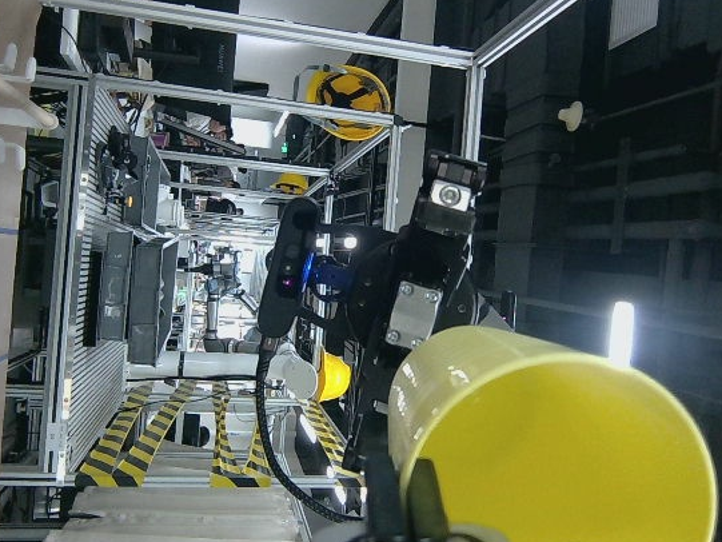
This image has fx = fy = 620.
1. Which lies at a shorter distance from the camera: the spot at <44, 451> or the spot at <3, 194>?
The spot at <3, 194>.
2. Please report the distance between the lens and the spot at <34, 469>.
About 171.4 cm.
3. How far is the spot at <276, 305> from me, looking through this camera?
About 36.1 cm.
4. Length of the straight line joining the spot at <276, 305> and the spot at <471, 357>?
About 20.9 cm.
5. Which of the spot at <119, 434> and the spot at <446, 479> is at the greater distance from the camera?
The spot at <119, 434>.
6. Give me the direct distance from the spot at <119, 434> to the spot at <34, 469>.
About 53.4 cm.
